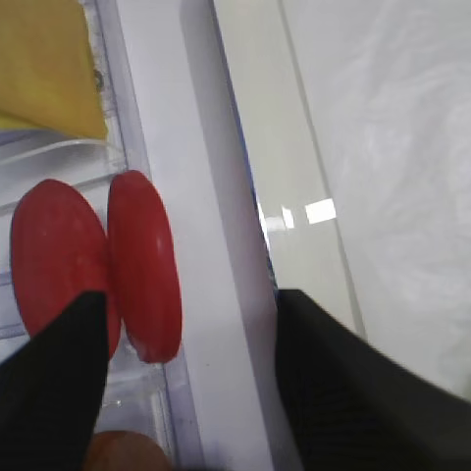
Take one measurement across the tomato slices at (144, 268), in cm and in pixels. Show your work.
Real size ≈ 7.7 cm
Edge pixels: (132, 169), (156, 362)
Apparent size = sqrt((156 - 132)^2 + (362 - 169)^2) = 194 px
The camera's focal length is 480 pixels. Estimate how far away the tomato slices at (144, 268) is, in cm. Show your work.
Distance from the camera = focal length * real size / apparent size = 480 * 7.7 / 194 = 19.1 cm
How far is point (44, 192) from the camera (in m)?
0.20
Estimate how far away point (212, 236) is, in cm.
24.2
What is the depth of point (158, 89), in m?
0.26
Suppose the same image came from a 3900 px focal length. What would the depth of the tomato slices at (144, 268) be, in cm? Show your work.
Distance from the camera = focal length * real size / apparent size = 3900 * 7.7 / 194 = 154.8 cm
